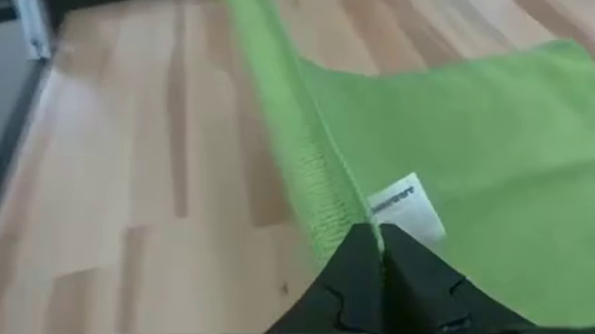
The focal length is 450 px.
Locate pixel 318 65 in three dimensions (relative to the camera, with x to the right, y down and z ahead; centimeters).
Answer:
(2.0, -9.7, 42.7)

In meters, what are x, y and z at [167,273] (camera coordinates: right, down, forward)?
(-0.081, 0.067, 0.289)

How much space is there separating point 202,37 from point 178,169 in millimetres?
198

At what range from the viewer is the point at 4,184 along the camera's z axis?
0.369 metres

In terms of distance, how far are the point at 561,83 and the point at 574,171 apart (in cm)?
10.3

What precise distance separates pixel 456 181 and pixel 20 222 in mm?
314

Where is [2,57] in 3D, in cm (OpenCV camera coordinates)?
(-32.4, -12.1, 51.2)

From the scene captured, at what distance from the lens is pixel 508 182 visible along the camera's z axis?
0.987 ft

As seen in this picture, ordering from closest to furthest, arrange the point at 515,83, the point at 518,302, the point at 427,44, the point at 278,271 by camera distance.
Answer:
the point at 518,302
the point at 278,271
the point at 515,83
the point at 427,44

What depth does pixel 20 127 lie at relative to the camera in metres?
0.419

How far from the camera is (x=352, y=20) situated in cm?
47.9

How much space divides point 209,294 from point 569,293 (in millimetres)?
208

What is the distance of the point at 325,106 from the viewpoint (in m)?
0.379

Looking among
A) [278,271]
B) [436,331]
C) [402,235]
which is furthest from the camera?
[278,271]

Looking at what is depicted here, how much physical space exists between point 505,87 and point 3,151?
0.432 m

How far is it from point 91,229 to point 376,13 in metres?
0.350

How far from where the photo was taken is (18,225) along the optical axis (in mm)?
335

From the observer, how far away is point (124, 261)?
300 millimetres

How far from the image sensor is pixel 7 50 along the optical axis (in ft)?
1.707

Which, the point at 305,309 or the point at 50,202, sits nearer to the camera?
the point at 305,309

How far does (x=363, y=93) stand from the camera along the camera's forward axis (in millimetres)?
389

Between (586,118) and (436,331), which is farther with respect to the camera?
(586,118)

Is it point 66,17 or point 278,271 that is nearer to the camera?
point 278,271
